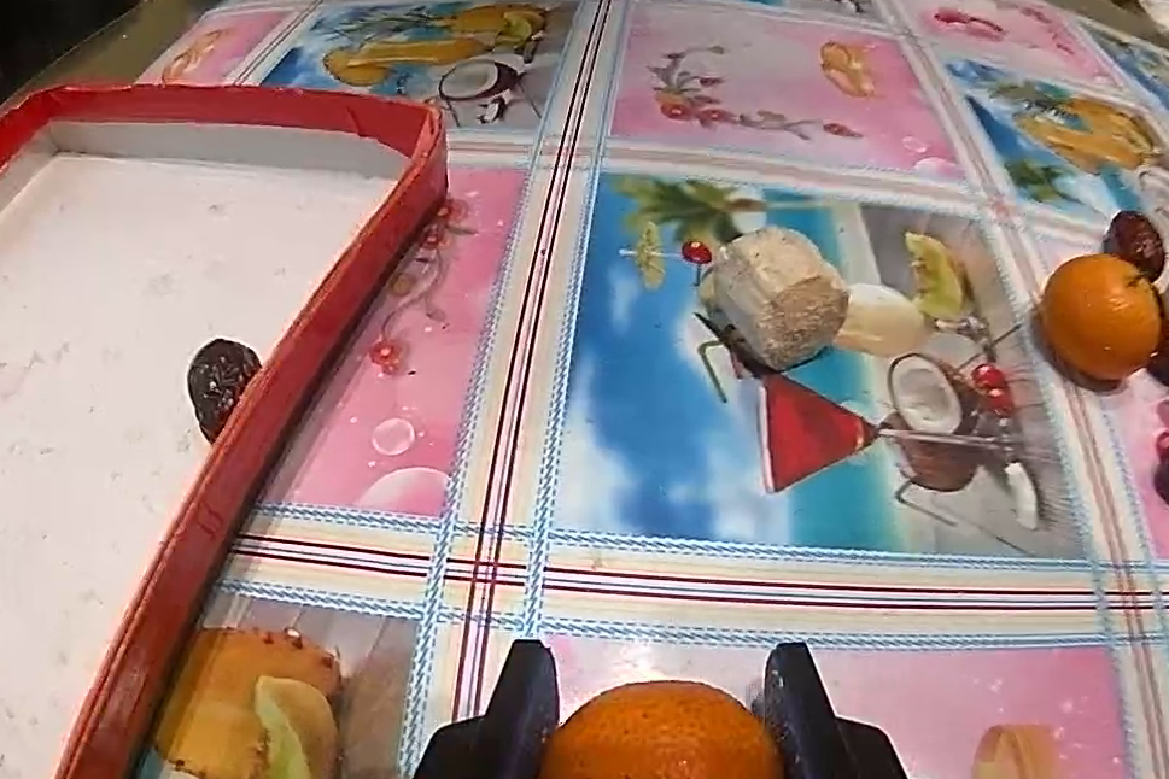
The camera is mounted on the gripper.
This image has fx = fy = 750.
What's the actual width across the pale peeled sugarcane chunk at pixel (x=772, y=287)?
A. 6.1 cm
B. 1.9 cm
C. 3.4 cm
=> C
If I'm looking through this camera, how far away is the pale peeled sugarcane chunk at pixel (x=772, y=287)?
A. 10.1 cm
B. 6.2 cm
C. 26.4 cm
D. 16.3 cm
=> D
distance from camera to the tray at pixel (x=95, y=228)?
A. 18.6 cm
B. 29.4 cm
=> A
